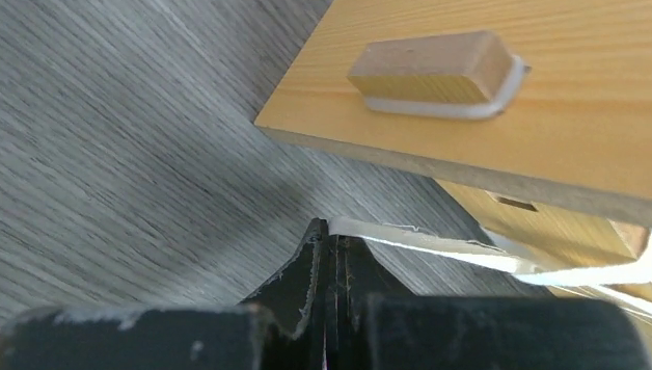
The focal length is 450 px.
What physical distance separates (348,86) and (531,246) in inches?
2.87

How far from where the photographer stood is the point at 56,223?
0.413 ft

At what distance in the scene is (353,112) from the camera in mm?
108

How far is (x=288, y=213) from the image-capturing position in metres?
0.164

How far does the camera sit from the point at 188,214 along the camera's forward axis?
145 mm

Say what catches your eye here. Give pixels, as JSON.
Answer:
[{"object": "white tie", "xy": [423, 238]}]

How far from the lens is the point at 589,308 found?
0.112 feet

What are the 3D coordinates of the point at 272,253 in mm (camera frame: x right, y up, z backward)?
(-19, -24, -163)

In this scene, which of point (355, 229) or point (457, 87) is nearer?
point (457, 87)

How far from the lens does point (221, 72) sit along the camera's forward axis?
0.142 m

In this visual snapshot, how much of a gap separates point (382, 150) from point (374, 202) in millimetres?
92

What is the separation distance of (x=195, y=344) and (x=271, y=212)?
0.127 metres

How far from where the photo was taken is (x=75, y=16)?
0.389 ft

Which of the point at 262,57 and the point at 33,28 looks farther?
the point at 262,57

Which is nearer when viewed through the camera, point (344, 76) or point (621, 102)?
point (621, 102)

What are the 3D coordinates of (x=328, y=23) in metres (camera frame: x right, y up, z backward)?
(0.001, 0.054, -0.150)

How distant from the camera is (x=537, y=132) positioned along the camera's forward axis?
0.221ft

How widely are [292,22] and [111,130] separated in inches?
2.63
